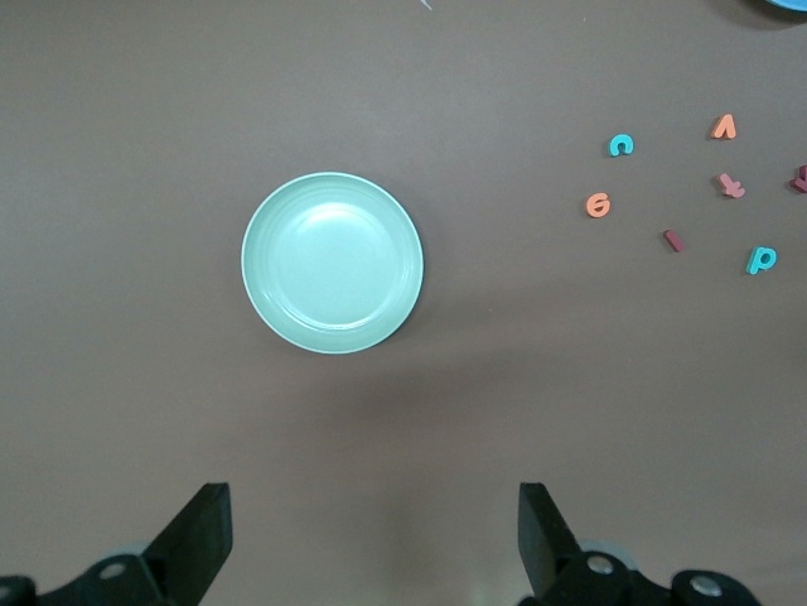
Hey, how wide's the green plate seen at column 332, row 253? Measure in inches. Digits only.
8
